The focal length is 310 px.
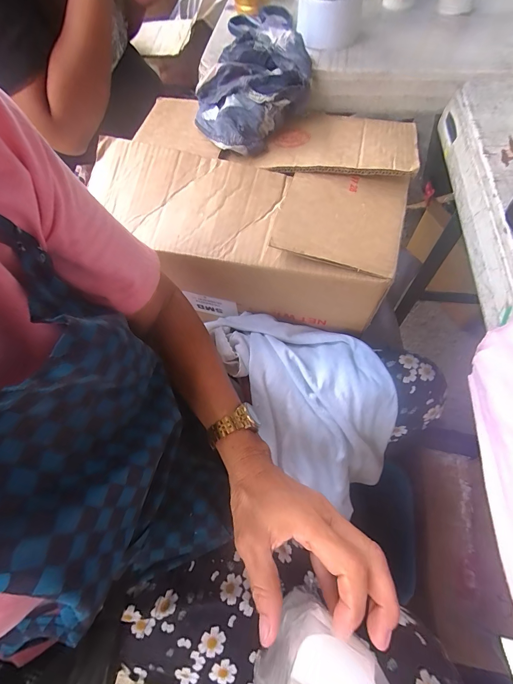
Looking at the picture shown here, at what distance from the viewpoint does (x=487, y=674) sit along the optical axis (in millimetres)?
462

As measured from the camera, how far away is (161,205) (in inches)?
14.23

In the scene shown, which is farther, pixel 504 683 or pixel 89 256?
pixel 504 683

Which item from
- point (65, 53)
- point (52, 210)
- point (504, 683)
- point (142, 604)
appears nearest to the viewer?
point (52, 210)

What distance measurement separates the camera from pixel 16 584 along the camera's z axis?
134mm

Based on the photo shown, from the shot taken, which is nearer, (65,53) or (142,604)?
(142,604)

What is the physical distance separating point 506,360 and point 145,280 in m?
0.282

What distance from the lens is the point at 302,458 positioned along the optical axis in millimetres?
349

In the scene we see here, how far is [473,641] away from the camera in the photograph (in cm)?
50.2

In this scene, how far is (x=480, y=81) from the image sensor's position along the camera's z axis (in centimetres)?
37.3

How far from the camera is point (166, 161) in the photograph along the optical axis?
37.6cm

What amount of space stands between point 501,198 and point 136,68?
32.63 inches

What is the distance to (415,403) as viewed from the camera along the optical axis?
14.19 inches

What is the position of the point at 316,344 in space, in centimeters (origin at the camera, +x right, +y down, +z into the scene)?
(7.5, 0.3, 38.6)

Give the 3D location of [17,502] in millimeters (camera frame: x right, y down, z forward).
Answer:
(-117, 79, 152)

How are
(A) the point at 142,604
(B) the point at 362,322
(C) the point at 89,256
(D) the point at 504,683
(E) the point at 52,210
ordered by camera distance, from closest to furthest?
(E) the point at 52,210, (C) the point at 89,256, (A) the point at 142,604, (B) the point at 362,322, (D) the point at 504,683

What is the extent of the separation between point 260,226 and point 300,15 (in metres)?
0.426

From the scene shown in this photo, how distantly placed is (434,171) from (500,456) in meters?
1.425

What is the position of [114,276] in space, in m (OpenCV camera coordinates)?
(-0.106, -0.049, 0.232)

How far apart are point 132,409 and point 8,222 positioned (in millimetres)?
131

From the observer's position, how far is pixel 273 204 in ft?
1.180

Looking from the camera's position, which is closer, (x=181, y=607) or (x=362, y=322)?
(x=181, y=607)

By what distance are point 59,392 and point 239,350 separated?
22.3 cm
